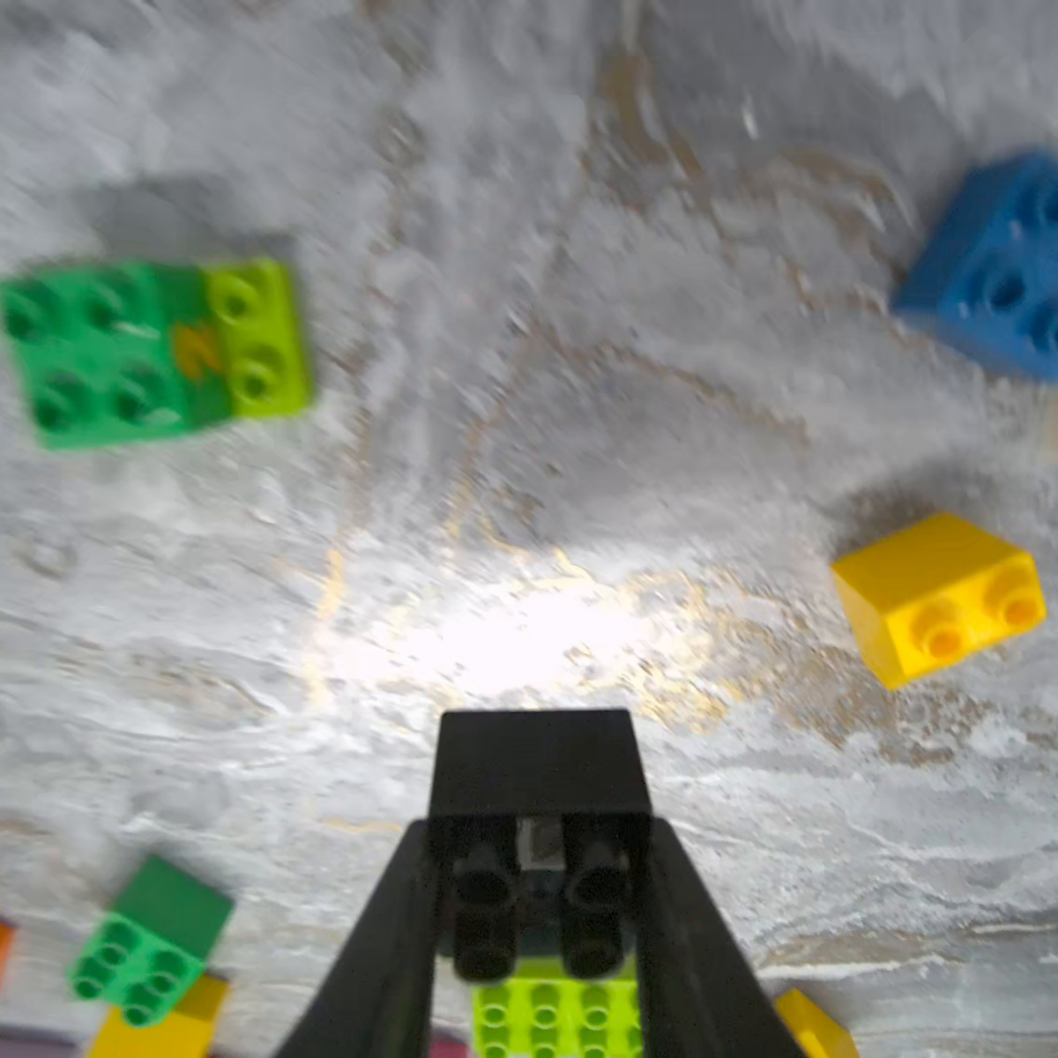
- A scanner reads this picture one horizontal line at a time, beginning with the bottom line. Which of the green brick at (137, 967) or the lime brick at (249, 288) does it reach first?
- the green brick
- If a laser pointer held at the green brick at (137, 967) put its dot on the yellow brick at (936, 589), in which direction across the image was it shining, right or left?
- right
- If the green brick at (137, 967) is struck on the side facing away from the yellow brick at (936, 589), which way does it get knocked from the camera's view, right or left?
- right
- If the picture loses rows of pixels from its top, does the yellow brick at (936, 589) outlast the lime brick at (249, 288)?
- yes
